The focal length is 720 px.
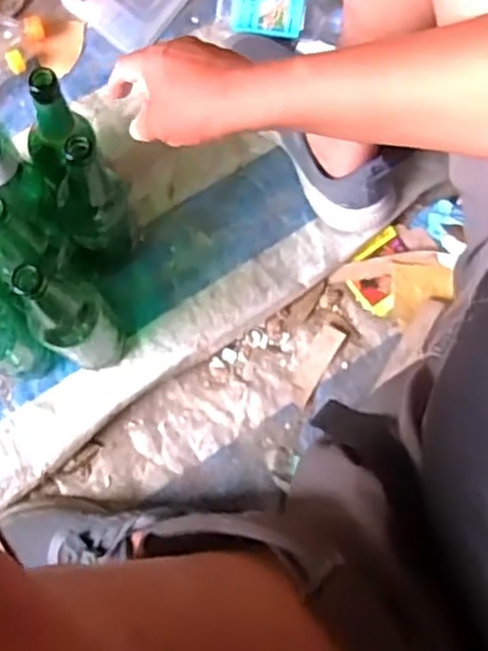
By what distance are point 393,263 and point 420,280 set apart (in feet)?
0.11

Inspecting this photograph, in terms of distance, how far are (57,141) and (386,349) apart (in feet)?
1.41

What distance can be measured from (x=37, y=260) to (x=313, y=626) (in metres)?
0.40

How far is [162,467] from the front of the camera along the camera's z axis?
2.647 feet

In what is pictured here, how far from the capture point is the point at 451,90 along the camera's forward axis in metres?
0.41

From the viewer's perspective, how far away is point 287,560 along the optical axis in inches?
15.61

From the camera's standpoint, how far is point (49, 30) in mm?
846

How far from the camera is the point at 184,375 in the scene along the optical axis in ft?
2.65

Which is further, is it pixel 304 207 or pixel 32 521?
pixel 304 207

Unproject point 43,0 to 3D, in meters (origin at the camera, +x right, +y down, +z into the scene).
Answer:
(-0.261, -0.424, 0.861)

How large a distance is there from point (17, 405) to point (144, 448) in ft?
0.47

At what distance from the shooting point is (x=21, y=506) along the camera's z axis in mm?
764

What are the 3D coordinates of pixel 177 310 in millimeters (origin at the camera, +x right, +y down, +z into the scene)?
(-75, -19, 801)

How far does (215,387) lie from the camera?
0.81 metres

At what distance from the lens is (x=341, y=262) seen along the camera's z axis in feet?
2.77

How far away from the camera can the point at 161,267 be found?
808mm

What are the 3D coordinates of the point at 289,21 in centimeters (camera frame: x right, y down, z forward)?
(5.7, -36.8, 84.0)

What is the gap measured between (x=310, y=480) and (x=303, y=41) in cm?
57.4

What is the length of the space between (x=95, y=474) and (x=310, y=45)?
556mm
